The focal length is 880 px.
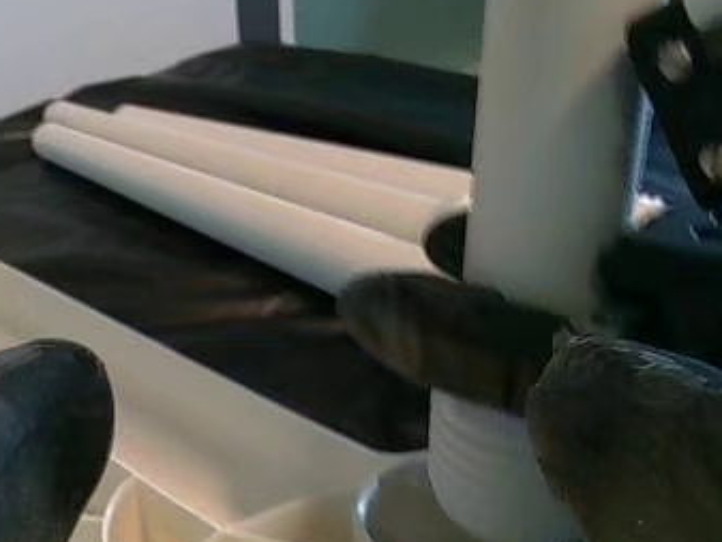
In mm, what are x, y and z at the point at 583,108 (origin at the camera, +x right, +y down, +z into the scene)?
(41, -30, 172)

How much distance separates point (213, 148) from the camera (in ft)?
1.503

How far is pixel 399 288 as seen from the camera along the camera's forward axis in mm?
198

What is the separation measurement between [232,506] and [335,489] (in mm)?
36

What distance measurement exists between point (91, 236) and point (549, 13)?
0.307 metres

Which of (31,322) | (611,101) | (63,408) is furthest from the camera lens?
(31,322)

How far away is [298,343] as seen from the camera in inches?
13.41

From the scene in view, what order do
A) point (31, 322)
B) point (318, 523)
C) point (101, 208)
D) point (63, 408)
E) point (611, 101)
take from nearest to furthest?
point (63, 408) → point (611, 101) → point (318, 523) → point (31, 322) → point (101, 208)

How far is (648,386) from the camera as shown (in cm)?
8.6

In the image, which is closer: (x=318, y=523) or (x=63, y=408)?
(x=63, y=408)

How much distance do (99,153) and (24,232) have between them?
0.073 metres

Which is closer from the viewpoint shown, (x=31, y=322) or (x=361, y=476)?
(x=361, y=476)

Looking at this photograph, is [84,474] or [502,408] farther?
[502,408]

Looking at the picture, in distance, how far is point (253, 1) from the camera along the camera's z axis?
96.9 cm

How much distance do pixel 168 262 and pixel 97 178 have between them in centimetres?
10.4

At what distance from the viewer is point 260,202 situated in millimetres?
406

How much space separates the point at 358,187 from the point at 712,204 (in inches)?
9.87

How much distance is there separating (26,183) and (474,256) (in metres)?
0.363

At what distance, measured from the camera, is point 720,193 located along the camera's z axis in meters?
0.165

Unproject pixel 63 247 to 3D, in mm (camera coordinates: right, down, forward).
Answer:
(-144, -11, 409)

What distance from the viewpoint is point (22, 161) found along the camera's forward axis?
1.700ft

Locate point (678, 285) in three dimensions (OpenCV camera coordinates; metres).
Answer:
(0.059, 0.003, 0.171)

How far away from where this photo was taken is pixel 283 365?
326 mm
